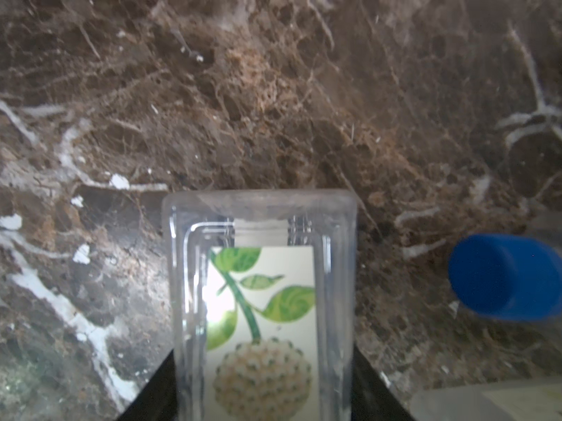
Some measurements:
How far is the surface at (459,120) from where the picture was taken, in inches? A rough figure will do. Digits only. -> 5
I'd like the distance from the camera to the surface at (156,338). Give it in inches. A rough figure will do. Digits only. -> 5
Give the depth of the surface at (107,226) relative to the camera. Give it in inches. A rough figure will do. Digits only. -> 4
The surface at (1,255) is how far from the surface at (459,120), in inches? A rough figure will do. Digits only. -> 9
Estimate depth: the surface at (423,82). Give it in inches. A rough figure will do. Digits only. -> 5
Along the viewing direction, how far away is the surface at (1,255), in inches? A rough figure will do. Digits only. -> 4
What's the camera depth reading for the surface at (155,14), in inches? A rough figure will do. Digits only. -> 4
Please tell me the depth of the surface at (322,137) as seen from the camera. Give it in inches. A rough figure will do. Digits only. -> 5
